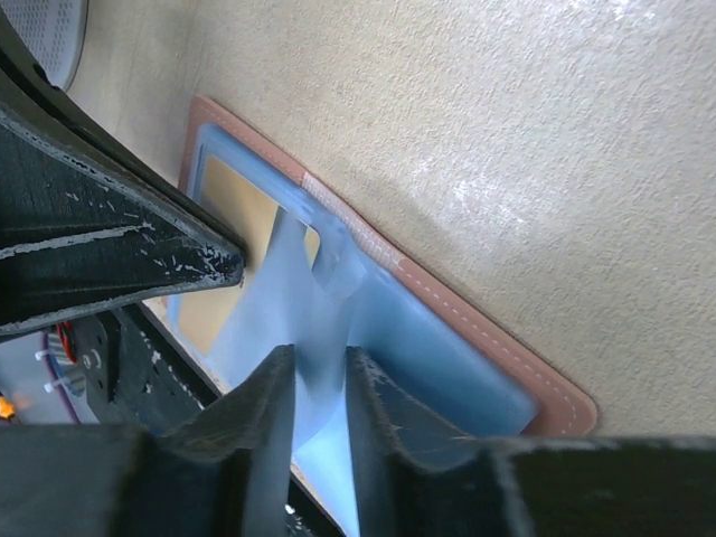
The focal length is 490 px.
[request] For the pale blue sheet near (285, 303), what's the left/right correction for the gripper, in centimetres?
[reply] 1.2 cm left
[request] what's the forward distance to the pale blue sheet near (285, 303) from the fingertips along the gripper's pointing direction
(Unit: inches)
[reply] approx. 0.9 in
